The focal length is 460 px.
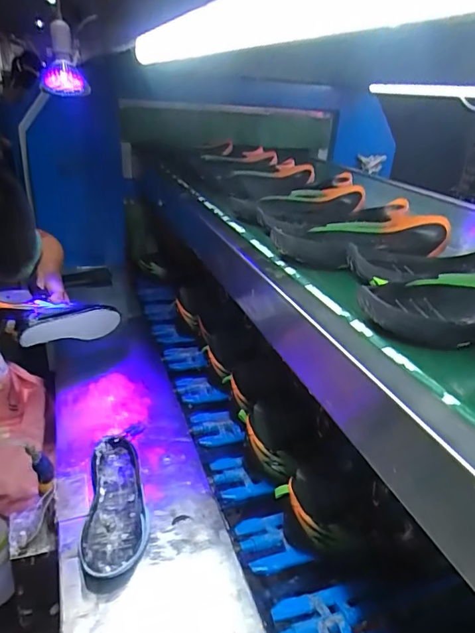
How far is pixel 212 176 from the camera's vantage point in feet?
3.893

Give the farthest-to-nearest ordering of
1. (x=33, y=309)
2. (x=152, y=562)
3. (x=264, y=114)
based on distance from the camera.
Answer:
(x=264, y=114) > (x=33, y=309) > (x=152, y=562)

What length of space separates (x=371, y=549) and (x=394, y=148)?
5.354 ft

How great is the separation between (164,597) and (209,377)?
56.2cm

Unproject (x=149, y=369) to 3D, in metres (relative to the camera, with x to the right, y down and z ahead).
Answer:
(-0.208, 0.125, 1.089)

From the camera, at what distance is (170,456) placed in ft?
2.734

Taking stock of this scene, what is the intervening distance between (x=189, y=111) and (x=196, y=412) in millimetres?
1042

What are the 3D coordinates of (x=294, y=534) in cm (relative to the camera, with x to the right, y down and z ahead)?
(9.0, 34.7, 73.3)

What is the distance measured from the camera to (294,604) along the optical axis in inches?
25.29

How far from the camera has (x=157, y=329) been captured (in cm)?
135.3

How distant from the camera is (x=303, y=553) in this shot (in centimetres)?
71.9

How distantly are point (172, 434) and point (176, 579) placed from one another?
0.970 ft

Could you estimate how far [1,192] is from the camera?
2.349 ft

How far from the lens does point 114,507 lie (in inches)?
27.99

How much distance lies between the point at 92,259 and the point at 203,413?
3.272 feet

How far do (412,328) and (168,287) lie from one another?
1139mm

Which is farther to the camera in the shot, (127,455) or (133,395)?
(133,395)

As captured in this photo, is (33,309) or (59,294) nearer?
(33,309)

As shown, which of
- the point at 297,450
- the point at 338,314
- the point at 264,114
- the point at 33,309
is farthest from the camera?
the point at 264,114

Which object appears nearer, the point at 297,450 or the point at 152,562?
the point at 152,562

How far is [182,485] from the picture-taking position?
776 mm

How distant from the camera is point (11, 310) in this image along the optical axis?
903 millimetres

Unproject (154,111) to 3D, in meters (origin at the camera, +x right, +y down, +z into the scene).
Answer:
(-0.284, -0.705, 1.587)
